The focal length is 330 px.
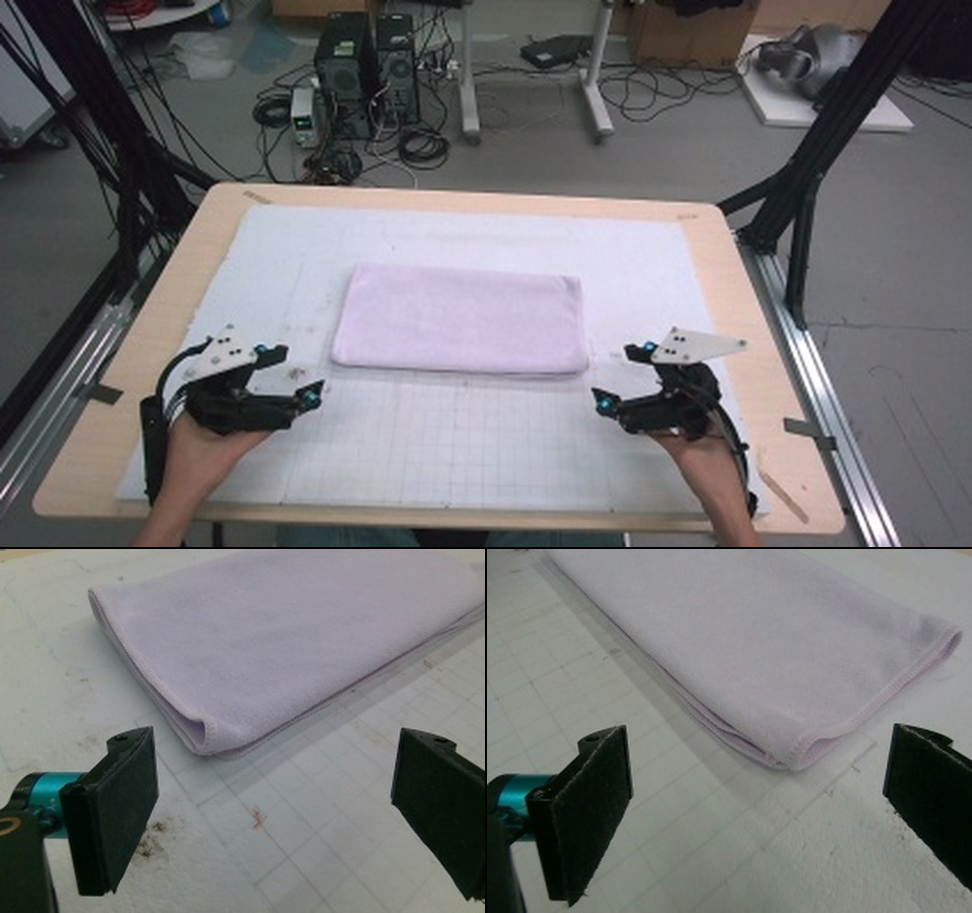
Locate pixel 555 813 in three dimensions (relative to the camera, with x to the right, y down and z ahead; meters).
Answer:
(-0.034, 0.016, 0.063)

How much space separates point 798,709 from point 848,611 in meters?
0.120

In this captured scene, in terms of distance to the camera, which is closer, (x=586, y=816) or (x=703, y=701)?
(x=586, y=816)

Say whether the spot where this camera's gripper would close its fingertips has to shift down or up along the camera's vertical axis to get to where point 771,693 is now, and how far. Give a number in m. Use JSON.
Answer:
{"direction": "up", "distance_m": 0.031}

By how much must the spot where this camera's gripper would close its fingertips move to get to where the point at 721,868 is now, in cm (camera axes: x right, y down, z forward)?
(-1.0, 5.8, 4.2)

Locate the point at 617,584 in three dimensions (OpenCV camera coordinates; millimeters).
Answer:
(-105, -138, 306)

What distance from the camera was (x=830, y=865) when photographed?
154mm

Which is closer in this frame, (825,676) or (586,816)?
(586,816)

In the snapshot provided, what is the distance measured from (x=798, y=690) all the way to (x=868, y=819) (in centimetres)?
9.3

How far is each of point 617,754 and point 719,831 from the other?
8.7 centimetres

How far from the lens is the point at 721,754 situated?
193mm

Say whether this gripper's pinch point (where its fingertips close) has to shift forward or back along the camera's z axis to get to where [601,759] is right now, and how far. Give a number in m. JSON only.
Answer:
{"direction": "back", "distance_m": 0.029}

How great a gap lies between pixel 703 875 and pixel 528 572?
35.4cm

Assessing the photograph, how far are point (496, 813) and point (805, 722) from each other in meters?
0.166

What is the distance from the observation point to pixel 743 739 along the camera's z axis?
197 millimetres

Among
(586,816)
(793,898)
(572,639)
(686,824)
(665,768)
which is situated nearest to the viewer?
(586,816)

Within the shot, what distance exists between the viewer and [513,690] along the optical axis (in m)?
0.230

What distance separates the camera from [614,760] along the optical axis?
0.303ft

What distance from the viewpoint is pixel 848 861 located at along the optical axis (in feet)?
0.508

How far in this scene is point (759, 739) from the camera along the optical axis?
0.619 feet

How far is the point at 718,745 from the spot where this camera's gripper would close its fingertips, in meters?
0.086

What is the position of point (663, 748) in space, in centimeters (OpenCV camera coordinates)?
(-3.9, 1.0, 19.6)

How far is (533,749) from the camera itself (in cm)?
19.9

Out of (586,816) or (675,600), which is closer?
(586,816)

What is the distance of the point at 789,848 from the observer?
0.159 metres

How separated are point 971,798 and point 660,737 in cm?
16.1

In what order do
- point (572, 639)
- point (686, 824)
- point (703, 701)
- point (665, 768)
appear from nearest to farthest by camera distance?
point (686, 824)
point (665, 768)
point (703, 701)
point (572, 639)
